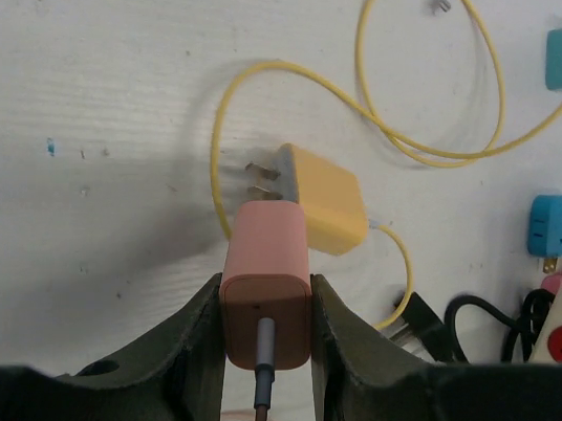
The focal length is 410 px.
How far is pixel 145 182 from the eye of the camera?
17.1 cm

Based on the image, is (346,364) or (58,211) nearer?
(346,364)

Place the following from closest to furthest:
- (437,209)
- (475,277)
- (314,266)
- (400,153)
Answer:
(314,266) < (400,153) < (437,209) < (475,277)

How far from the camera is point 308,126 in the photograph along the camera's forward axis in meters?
0.212

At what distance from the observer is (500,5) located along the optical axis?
294 mm

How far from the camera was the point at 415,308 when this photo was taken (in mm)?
249

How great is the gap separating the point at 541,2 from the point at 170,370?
396 mm

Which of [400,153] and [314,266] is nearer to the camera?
[314,266]

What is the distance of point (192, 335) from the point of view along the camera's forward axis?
3.51 inches

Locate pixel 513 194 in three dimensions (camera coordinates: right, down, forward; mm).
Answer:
(193, -13, 331)

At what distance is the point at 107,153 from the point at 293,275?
0.094 metres

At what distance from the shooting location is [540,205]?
0.345 meters

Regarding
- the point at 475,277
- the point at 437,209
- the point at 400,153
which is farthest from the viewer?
the point at 475,277

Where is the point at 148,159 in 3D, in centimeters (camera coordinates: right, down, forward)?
(-5.5, -2.1, 17.1)

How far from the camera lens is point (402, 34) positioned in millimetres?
242

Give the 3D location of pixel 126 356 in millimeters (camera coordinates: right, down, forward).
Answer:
(-29, 28, 78)

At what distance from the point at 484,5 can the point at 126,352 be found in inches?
12.58

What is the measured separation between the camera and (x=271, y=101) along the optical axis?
19.9 cm

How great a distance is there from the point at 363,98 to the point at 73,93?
14.8 cm

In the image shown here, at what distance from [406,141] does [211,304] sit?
180 mm

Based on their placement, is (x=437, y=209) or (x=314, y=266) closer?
(x=314, y=266)

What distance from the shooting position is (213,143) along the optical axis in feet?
0.602

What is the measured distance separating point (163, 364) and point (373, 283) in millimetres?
197
